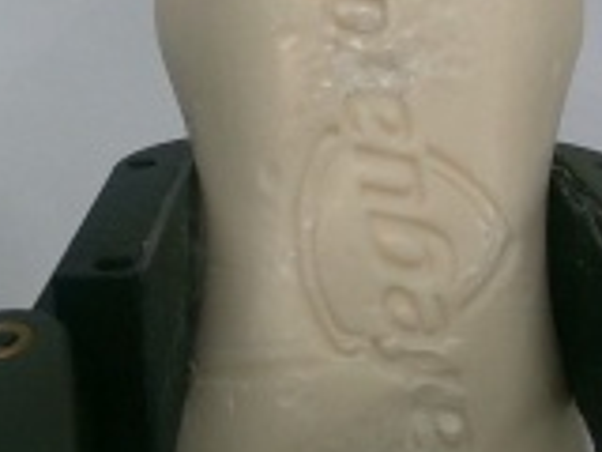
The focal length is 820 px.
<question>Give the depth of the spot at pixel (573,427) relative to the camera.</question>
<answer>roughly 8.5cm</answer>
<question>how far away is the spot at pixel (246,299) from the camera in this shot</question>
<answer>roughly 8.0cm</answer>
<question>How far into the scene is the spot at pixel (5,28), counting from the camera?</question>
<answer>roughly 21.5cm</answer>
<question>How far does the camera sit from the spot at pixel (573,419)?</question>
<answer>roughly 8.6cm</answer>
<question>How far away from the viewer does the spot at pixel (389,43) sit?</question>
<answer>roughly 7.9cm</answer>
